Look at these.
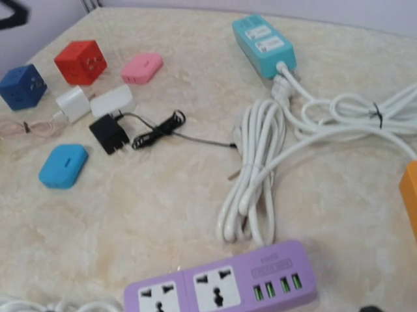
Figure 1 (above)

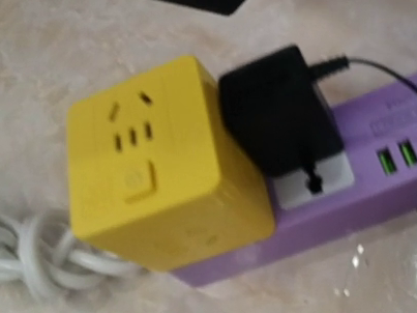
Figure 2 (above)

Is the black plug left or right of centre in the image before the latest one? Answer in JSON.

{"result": "left"}

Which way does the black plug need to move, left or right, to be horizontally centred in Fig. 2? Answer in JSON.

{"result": "left"}

